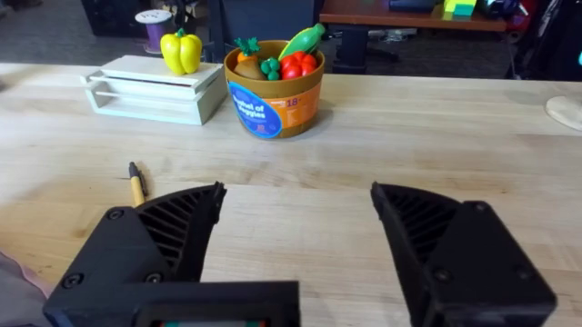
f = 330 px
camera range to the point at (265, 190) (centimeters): 39
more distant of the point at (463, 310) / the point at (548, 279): point at (548, 279)
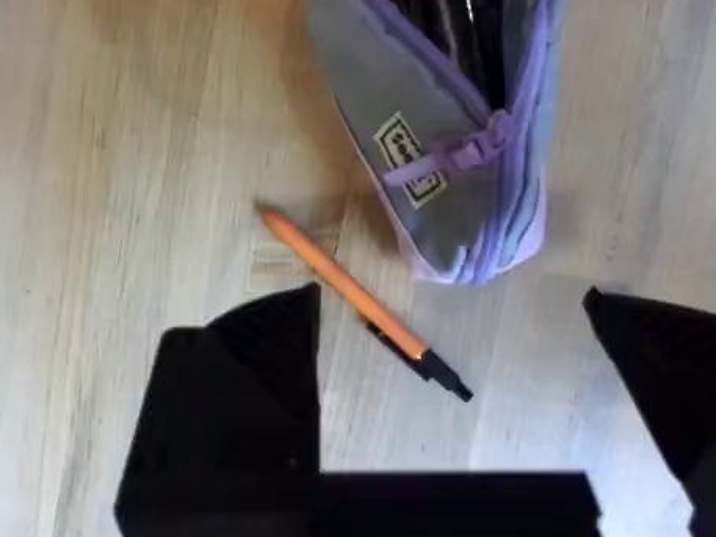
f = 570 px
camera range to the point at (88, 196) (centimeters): 33
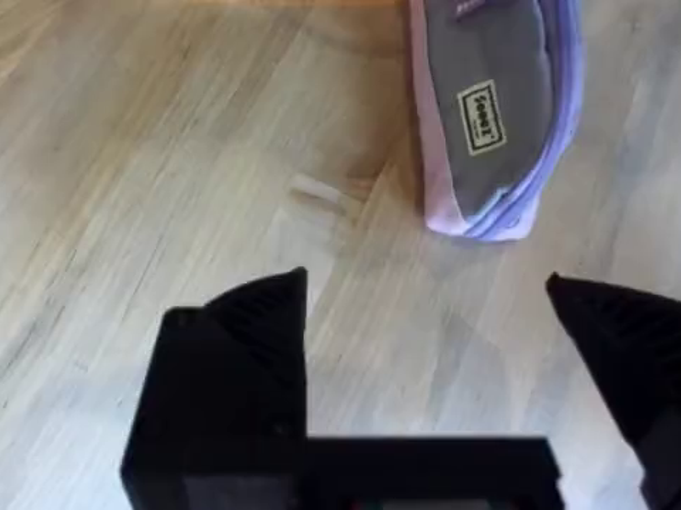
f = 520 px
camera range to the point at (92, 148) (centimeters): 30
